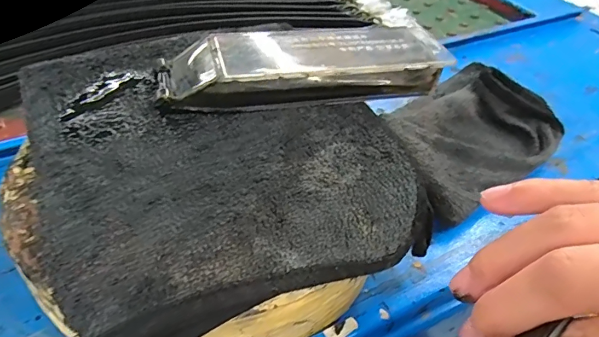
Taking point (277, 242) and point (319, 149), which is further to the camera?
point (319, 149)

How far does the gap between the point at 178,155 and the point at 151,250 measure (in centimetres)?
5.3

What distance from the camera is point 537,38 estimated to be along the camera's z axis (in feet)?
1.403

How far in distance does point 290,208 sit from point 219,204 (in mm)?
26

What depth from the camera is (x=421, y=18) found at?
503 millimetres

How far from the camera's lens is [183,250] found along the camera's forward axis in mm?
137

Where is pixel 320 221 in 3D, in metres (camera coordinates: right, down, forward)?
(0.008, 0.020, 0.157)

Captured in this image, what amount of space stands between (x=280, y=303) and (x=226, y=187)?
47mm

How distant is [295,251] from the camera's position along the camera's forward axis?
0.490ft

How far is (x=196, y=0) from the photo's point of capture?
1.568ft

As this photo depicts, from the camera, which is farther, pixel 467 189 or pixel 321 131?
pixel 467 189

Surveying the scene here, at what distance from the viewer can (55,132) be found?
185mm

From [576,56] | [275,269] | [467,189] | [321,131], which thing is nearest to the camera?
[275,269]

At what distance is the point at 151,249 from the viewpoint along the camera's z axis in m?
0.138

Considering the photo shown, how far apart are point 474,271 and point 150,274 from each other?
0.354 ft

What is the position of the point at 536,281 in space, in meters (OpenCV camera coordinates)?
(0.069, 0.033, 0.124)

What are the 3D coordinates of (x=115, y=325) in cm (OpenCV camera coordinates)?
(-5.3, 4.6, 12.4)

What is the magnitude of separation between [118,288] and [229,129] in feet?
0.287

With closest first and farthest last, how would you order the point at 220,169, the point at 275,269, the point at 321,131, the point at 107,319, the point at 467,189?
the point at 107,319 < the point at 275,269 < the point at 220,169 < the point at 321,131 < the point at 467,189

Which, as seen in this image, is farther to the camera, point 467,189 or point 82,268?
point 467,189

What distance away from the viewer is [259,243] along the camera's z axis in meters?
0.146

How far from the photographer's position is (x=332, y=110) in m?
0.212

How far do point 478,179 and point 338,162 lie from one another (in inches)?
4.29
